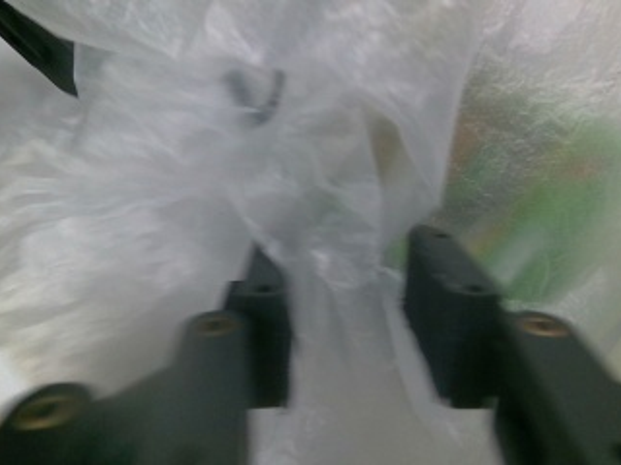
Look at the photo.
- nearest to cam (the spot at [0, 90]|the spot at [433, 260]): spot at [433, 260]
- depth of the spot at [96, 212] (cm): 17.6
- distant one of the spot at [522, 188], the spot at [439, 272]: spot at [522, 188]
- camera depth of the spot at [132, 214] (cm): 17.4
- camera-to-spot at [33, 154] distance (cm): 19.4
